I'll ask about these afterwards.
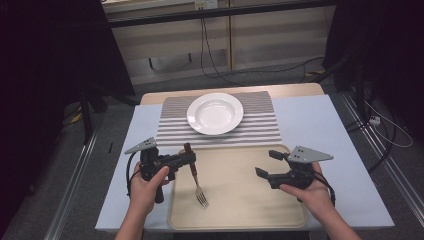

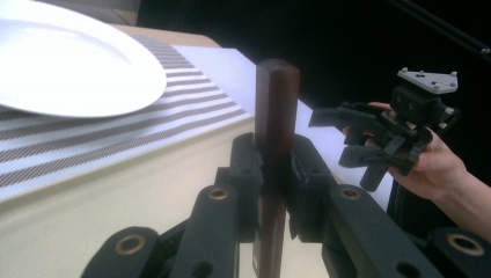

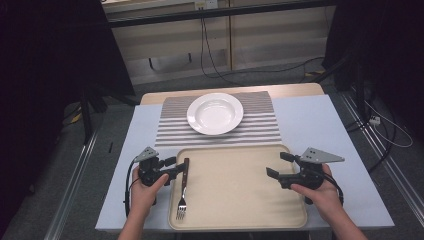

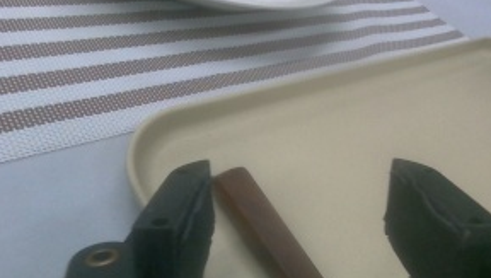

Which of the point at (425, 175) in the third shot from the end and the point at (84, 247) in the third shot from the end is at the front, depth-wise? the point at (84, 247) in the third shot from the end
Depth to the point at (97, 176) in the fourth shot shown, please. roughly 6 inches
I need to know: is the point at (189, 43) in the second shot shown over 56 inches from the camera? nope
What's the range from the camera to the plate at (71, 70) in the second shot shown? roughly 12 inches
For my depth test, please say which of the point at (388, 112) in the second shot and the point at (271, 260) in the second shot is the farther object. the point at (388, 112) in the second shot
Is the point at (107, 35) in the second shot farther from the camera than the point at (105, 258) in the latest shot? yep
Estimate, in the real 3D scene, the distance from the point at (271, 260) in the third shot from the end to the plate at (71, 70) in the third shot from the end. roughly 13 inches
